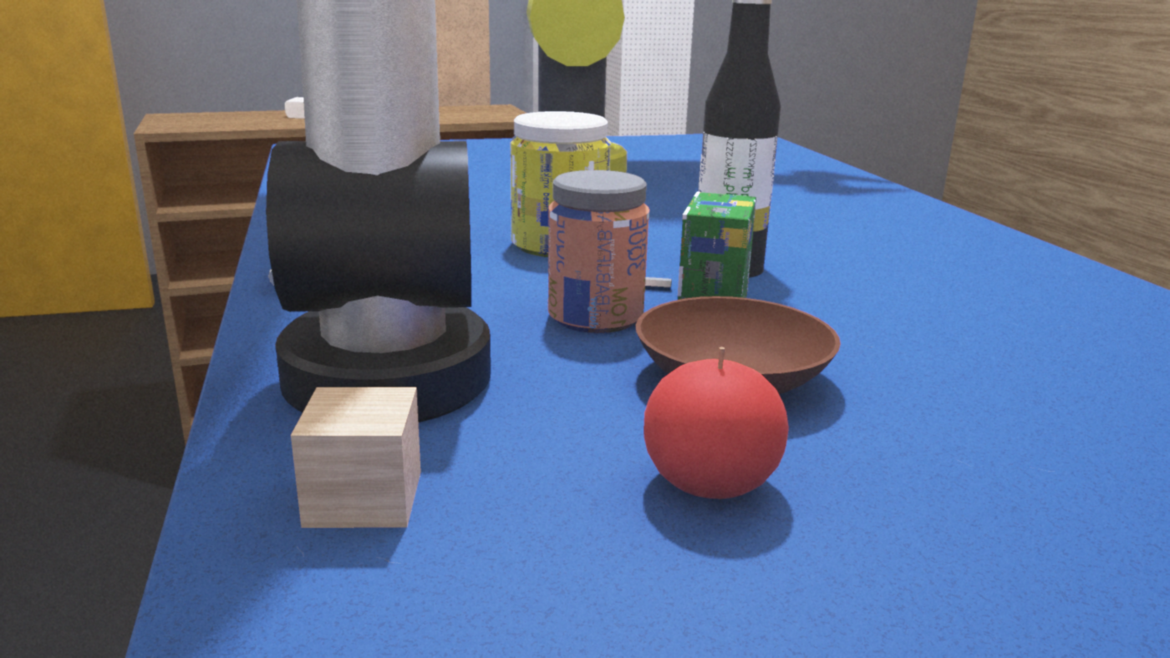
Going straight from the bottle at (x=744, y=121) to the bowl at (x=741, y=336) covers 0.193m.
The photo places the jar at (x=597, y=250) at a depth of 0.592m.
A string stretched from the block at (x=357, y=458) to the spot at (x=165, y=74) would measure 2.959m.
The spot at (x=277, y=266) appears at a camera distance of 0.459m.
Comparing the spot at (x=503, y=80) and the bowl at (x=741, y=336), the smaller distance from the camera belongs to the bowl at (x=741, y=336).
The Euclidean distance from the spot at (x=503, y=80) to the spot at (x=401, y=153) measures 2.941m.
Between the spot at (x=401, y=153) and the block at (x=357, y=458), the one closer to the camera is the block at (x=357, y=458).
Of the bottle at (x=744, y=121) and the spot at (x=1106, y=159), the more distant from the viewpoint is the spot at (x=1106, y=159).
